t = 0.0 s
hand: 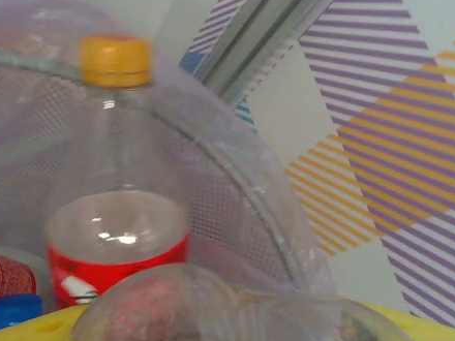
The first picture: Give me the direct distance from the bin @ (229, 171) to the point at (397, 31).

Approximately 161 mm

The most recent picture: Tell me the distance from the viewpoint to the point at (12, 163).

Approximately 224 mm

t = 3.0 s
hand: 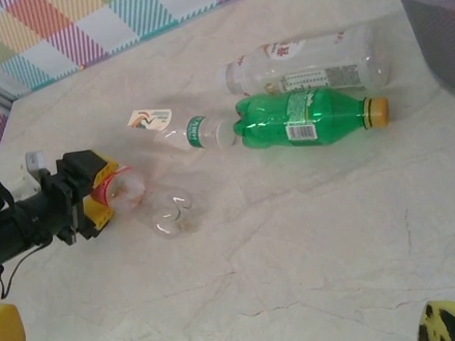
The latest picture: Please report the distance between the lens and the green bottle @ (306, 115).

Approximately 413 mm

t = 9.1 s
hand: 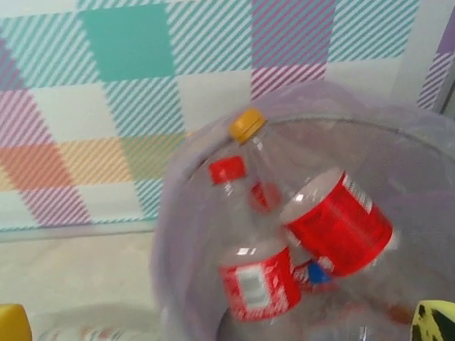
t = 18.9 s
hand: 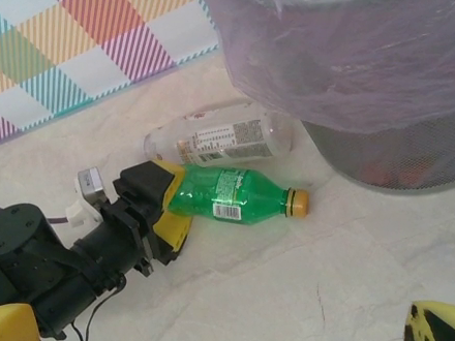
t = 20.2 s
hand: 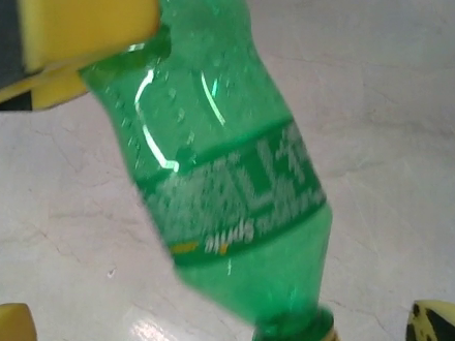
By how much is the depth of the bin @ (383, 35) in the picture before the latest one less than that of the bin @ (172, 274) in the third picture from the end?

73 mm

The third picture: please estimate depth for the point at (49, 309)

Approximately 549 mm

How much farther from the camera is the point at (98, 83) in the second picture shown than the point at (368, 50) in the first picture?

469 mm

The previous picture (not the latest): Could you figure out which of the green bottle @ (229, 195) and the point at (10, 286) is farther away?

The green bottle @ (229, 195)

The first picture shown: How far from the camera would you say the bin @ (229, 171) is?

Approximately 203 mm

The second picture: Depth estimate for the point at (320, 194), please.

Approximately 436 mm

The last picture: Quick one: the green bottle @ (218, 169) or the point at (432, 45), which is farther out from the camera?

The point at (432, 45)

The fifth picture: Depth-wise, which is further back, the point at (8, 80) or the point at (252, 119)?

The point at (252, 119)

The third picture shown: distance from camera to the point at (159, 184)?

Approximately 606 mm

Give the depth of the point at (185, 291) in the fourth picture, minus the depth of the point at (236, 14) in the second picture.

-165 mm

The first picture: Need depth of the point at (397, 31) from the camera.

Approximately 272 mm

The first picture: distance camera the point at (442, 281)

Approximately 255 mm

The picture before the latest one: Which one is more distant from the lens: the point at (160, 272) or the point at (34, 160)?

The point at (34, 160)

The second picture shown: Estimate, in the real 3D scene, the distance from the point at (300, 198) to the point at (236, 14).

Approximately 334 mm

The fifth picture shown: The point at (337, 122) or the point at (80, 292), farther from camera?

The point at (80, 292)

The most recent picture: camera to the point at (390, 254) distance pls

Approximately 252 mm

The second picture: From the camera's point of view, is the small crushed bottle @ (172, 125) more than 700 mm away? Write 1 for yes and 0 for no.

0

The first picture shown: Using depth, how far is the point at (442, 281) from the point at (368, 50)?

Approximately 162 mm

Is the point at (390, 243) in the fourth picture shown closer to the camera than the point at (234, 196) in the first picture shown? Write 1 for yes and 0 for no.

0

